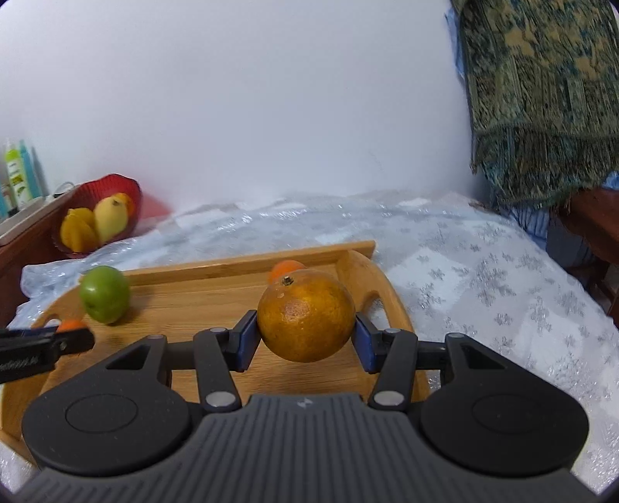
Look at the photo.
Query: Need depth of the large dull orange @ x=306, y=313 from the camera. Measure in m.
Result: 0.116 meters.
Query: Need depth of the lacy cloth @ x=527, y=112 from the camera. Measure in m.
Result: 0.349 meters.
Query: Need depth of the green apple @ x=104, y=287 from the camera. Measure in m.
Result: 0.225 meters.
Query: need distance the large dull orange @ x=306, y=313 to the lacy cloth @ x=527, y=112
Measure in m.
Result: 0.519 meters.
